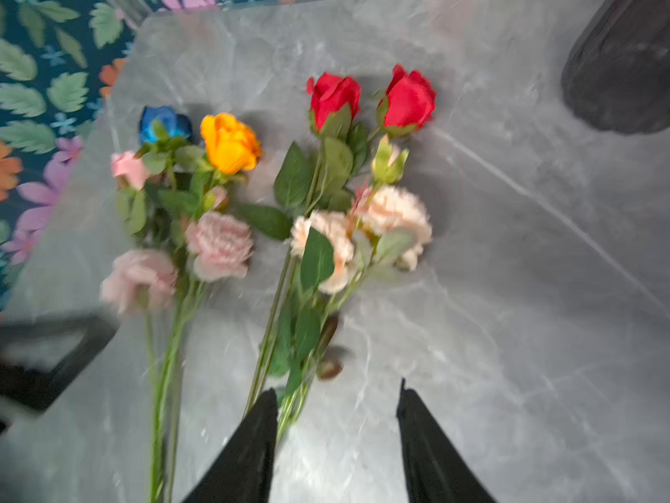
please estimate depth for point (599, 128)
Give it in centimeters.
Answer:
24.3
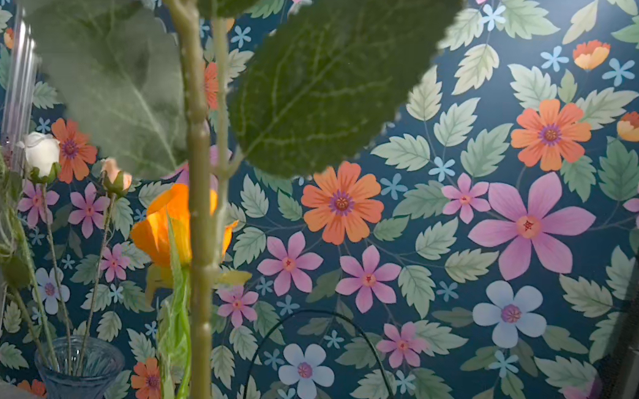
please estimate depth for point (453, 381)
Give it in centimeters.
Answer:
67.8
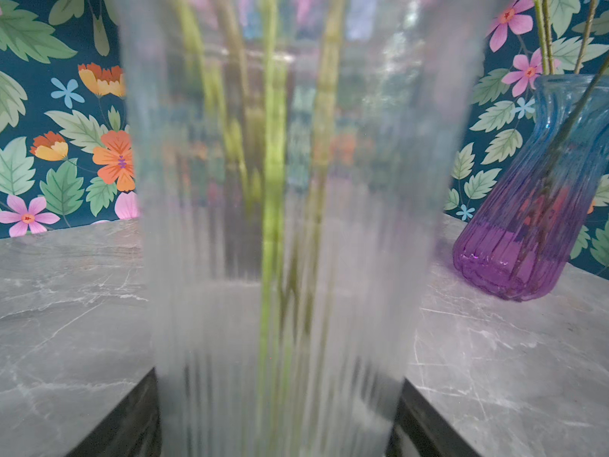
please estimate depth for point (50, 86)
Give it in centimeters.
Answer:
28.3
